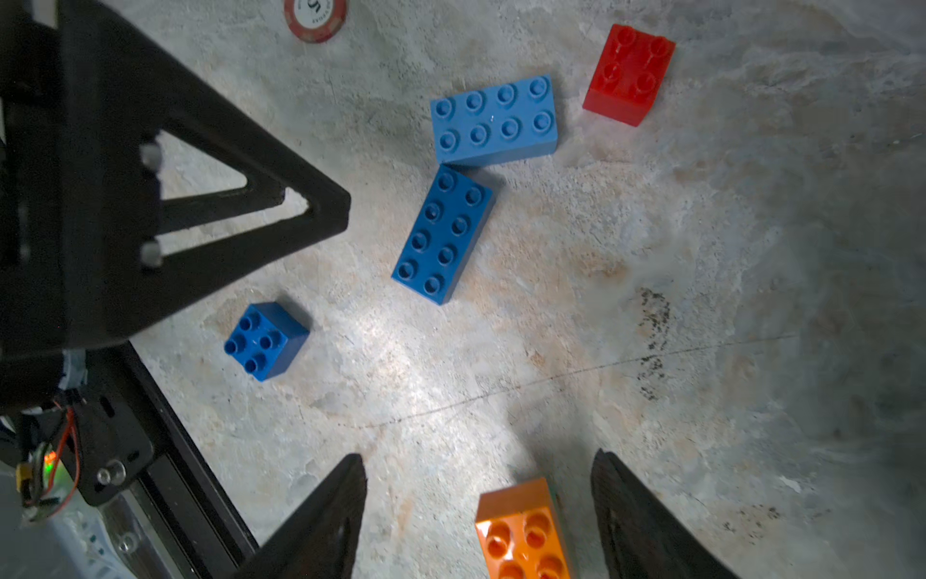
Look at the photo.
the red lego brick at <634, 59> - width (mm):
30
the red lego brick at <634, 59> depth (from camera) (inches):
6.2
